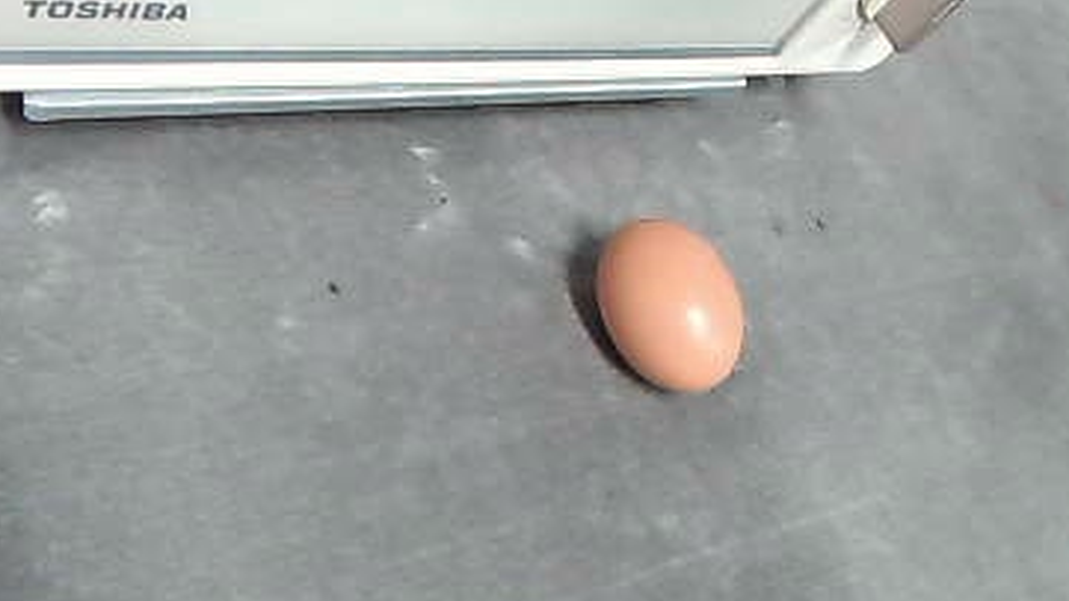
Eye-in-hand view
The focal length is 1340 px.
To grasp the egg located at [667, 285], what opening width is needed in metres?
Around 0.045 m

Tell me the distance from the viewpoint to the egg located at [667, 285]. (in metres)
Around 0.423 m

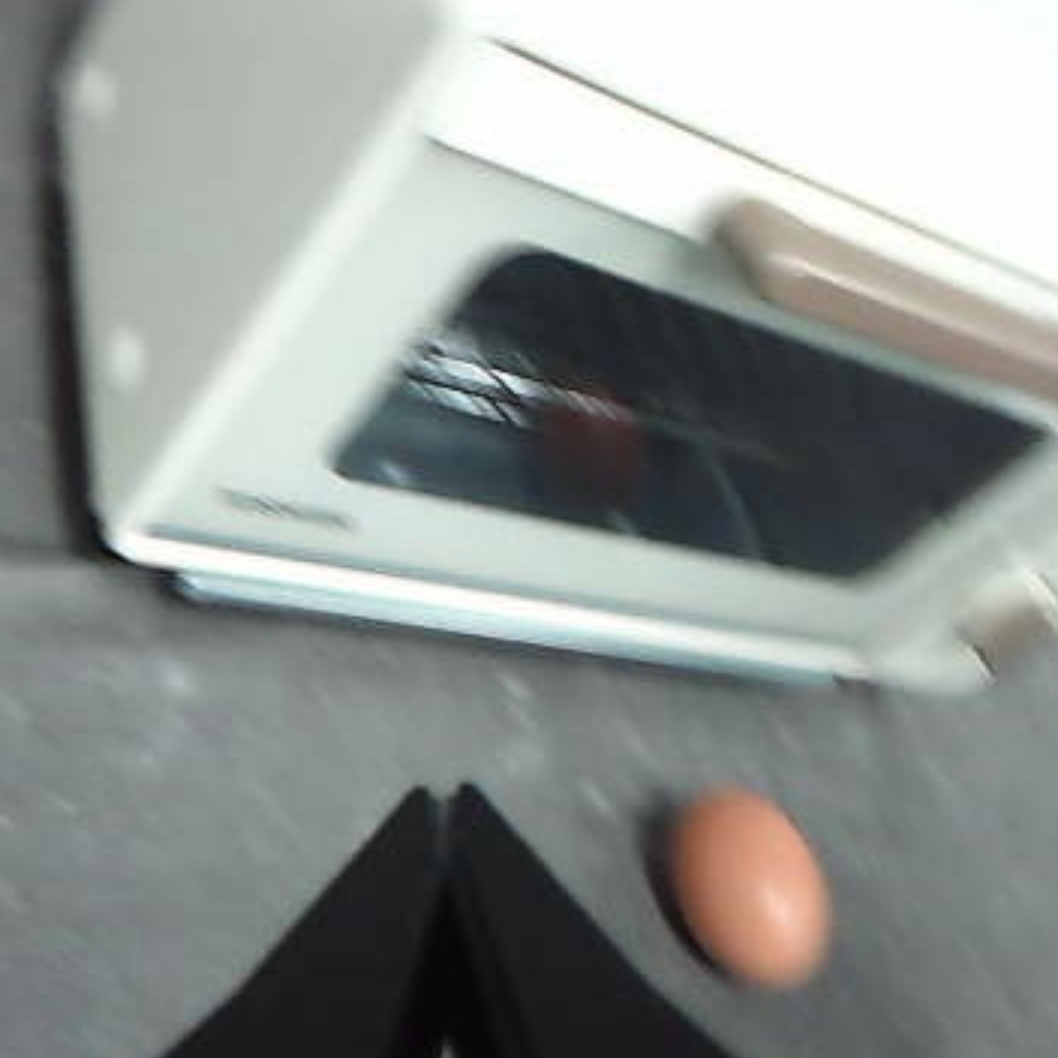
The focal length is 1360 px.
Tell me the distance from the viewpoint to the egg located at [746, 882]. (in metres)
Around 0.412 m

